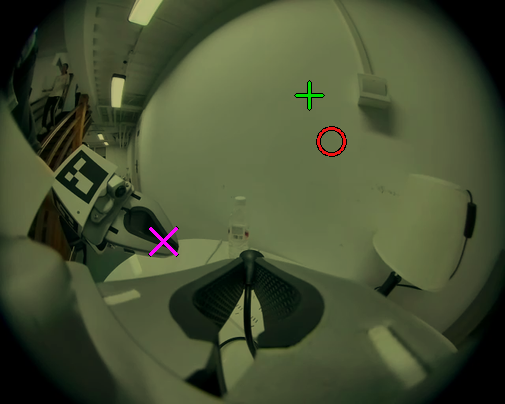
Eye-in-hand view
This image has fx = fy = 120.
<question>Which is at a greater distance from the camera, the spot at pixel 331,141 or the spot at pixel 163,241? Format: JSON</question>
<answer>{"estimate": "spot at pixel 331,141"}</answer>
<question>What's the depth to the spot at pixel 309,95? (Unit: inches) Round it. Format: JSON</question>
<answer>{"estimate_in": 11}</answer>
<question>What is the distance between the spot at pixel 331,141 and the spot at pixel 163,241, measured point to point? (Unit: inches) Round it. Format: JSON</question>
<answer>{"estimate_in": 17}</answer>
